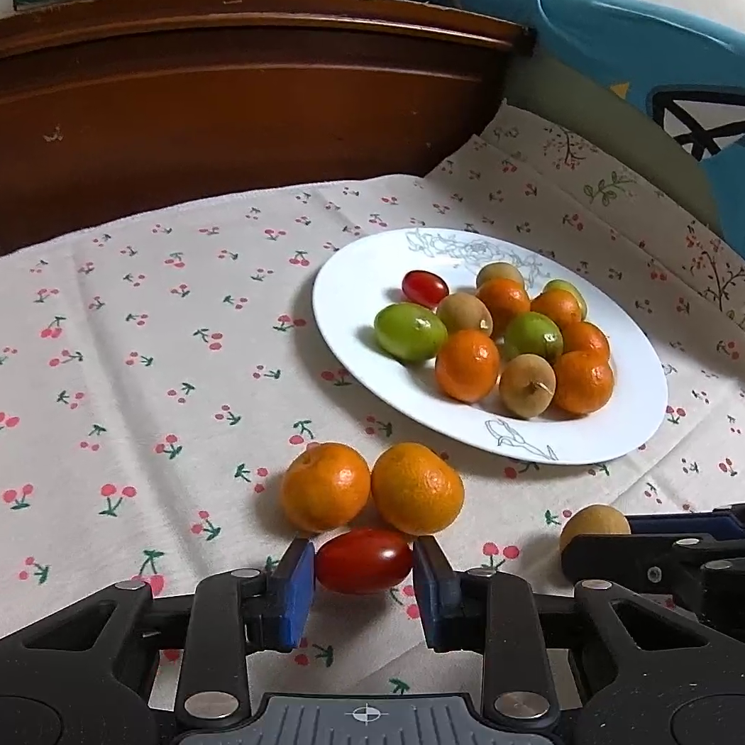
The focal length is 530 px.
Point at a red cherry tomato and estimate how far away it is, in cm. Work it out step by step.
Location: (364, 561)
Edge pixels: (363, 528), (363, 594)
Apparent size = 594 - 528 = 66 px
True size ≈ 2.0 cm
Distance = focal length × true size / apparent size = 530 × 2.0 / 66 = 16.1 cm
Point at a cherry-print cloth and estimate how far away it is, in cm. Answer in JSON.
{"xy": [34, 387], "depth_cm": 21.2}
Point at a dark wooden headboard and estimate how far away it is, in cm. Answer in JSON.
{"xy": [225, 96], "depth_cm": 32.7}
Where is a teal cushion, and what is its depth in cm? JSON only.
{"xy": [743, 103], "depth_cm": 23.4}
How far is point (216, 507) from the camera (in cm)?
18.8
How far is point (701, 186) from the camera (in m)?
0.28
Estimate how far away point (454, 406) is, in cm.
22.9
